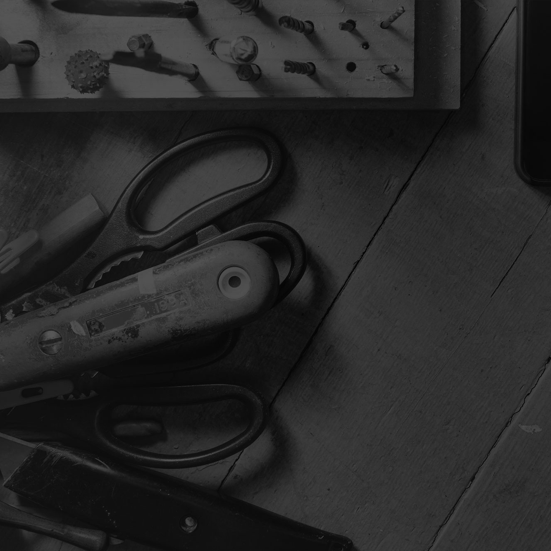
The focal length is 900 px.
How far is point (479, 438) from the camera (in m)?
0.40
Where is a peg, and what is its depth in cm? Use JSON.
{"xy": [234, 50], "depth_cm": 32.9}
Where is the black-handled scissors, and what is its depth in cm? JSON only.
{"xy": [173, 232], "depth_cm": 37.4}
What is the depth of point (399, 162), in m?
0.39
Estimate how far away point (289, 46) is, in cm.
35.4
